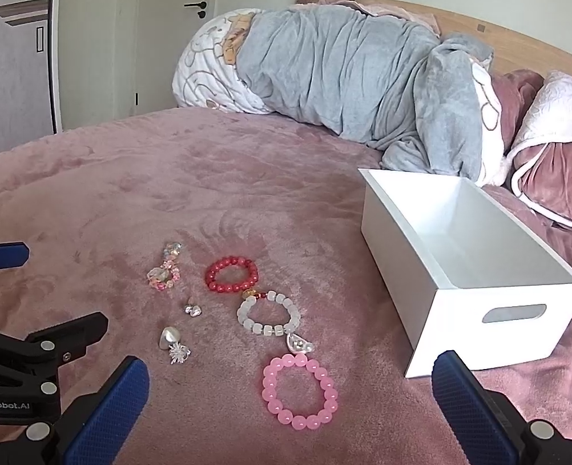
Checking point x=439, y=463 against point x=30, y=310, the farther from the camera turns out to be point x=30, y=310.
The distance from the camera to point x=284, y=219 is 21.4 inches.
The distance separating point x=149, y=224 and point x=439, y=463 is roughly 18.8 inches.
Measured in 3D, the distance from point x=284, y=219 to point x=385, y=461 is 15.3 inches.
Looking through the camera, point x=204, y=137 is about 34.2 inches away.
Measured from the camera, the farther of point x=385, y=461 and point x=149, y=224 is point x=149, y=224.
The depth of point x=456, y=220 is 20.0 inches.
